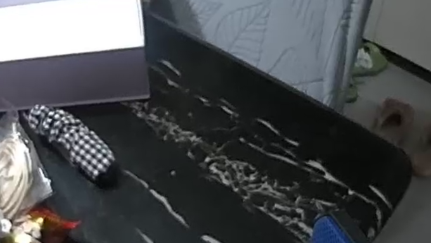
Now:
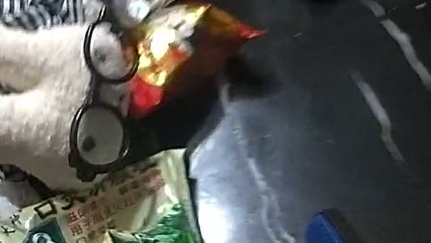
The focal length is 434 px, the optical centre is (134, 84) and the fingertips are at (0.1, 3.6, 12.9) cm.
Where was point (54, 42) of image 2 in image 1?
out of view
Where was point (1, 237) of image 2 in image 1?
out of view
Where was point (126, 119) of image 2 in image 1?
out of view
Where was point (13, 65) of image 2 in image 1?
out of view
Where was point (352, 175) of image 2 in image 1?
out of view
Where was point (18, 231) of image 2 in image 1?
out of view
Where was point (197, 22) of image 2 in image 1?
[40, 227]
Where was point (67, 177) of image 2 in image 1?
out of view
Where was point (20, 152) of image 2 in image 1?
out of view
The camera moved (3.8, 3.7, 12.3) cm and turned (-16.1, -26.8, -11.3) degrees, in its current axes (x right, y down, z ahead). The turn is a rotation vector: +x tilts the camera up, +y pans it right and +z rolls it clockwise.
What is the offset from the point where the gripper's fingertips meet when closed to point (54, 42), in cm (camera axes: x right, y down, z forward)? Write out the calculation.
Match in image 1: out of view, so can't triangulate
Depth by eye ≈ 12.6 cm
Right of the camera = (x − centre x) × depth ÷ focal length = (54 − 134) × 12.6 ÷ 434 = -2.3 cm
Down from the camera = (y − centre y) × depth ÷ focal length = (42 − 84) × 12.6 ÷ 434 = -1.2 cm
Offset = (right, down, depth) − fingertips = (-2.3, -1.2, 12.6) − (0.1, 3.6, 12.9) = (-2.4, -4.8, -0.3) cm
Would the fingertips close on that exact spot? no
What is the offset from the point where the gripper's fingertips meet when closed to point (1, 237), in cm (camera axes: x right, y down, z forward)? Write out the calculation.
Match in image 1: out of view, so can't triangulate
Depth by eye ≈ 11.6 cm
Right of the camera ≈ -3.8 cm
Down from the camera ≈ 4.4 cm
Offset = (right, down, depth) − fingertips = (-3.8, 4.4, 11.6) − (0.1, 3.6, 12.9) = (-3.9, 0.8, -1.3) cm
Would the fingertips close on that exact spot? maybe
